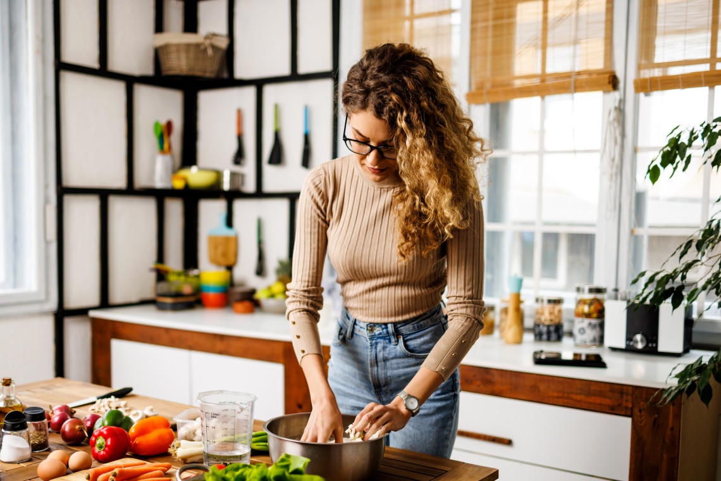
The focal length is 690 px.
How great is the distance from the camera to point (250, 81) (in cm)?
372

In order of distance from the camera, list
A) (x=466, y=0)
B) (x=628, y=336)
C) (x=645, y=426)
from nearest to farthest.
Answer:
(x=645, y=426)
(x=628, y=336)
(x=466, y=0)

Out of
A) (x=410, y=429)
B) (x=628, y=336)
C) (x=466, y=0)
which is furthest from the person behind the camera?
(x=466, y=0)

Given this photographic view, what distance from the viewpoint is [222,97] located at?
152 inches

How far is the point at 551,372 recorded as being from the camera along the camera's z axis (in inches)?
88.6

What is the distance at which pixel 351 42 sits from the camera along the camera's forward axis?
3.39 meters

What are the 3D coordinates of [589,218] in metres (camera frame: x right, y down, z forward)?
(0.97, -0.10, 2.92)

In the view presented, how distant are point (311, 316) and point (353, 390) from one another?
234mm

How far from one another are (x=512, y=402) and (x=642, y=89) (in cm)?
135

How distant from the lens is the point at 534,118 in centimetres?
302

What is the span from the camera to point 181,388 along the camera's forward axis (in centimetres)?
318

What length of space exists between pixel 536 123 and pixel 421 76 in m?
1.61

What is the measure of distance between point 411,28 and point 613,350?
1.71 meters

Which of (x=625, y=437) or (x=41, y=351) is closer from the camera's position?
(x=625, y=437)

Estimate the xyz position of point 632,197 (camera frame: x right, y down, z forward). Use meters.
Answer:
(1.10, -0.18, 2.78)

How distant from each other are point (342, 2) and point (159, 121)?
4.01ft

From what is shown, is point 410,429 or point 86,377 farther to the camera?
point 86,377

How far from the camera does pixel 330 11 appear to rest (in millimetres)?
3443

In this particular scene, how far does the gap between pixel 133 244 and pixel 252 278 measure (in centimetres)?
66

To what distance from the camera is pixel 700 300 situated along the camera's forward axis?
104 inches

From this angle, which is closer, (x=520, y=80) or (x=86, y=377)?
(x=520, y=80)

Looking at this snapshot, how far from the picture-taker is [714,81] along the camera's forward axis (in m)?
2.58

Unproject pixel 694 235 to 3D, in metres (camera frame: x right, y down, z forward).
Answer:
(1.31, -0.02, 2.70)
